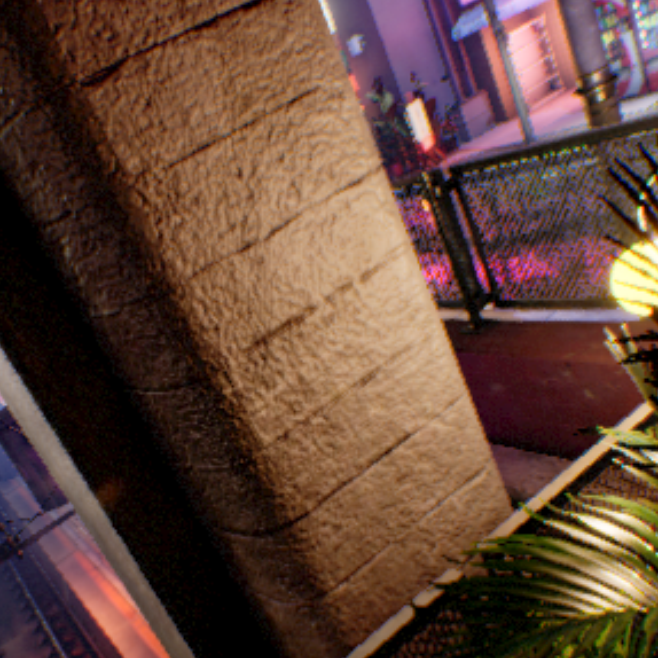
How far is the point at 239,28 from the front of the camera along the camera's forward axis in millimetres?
3039

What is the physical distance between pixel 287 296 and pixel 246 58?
940 mm

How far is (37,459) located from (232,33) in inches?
346

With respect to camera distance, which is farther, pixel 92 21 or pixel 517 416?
pixel 517 416

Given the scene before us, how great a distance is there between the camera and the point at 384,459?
3489 mm

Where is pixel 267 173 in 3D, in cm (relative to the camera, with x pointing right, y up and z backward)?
(-28, 61, -312)

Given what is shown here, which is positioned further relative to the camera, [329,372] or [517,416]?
[517,416]

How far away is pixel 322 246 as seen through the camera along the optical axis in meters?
3.27

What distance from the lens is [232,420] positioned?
3058 mm

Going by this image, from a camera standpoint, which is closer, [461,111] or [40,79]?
[40,79]

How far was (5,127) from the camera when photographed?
2.81 metres

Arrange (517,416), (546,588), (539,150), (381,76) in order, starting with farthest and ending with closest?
(381,76) → (517,416) → (539,150) → (546,588)

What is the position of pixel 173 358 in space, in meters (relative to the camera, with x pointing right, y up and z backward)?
(-0.65, -0.13, -2.97)

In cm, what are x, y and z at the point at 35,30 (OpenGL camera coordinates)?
(-103, 101, -261)

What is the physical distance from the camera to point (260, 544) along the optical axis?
3.27 meters

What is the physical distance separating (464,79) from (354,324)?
1958cm

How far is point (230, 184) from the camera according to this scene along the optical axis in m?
3.03

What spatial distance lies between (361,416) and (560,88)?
20.9 meters

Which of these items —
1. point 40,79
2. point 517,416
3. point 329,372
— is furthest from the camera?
point 517,416

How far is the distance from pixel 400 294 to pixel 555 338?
229 cm

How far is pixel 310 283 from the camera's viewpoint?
324 cm

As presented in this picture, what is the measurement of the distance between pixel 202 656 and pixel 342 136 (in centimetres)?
278

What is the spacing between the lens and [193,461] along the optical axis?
3241 mm
